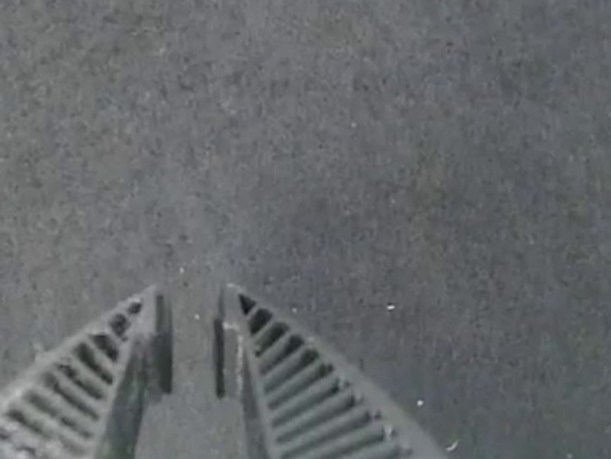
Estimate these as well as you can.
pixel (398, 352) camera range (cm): 17.8
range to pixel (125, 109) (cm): 18.4
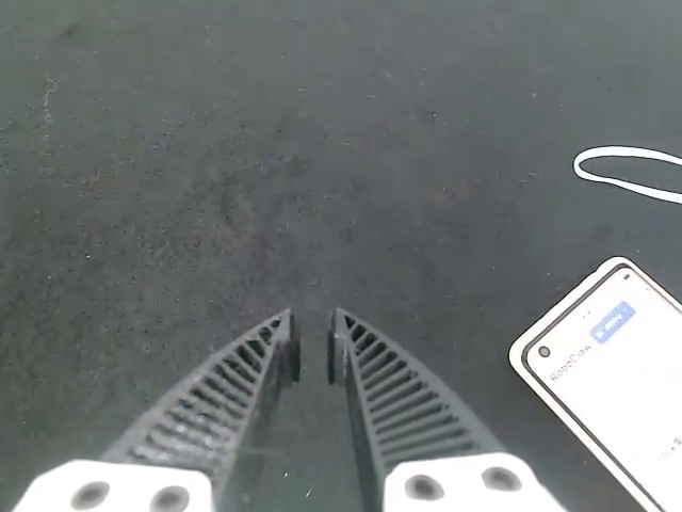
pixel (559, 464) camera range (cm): 19.9
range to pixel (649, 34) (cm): 27.8
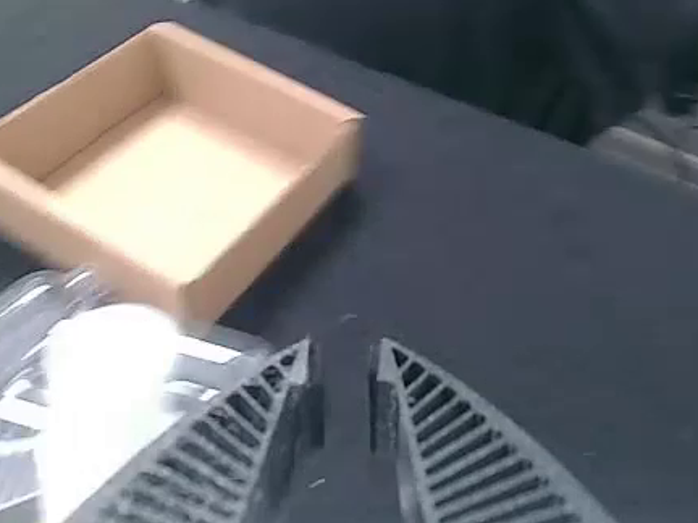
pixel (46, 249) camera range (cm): 37.4
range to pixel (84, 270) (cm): 36.1
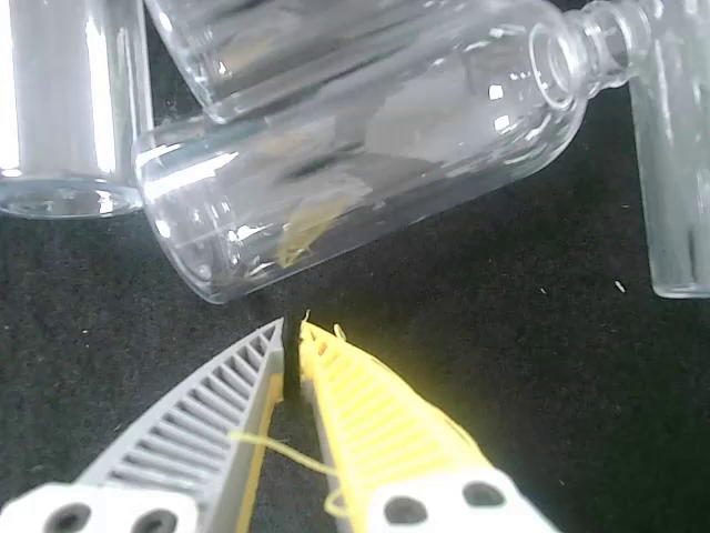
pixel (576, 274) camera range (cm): 14.3
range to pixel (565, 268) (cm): 14.3
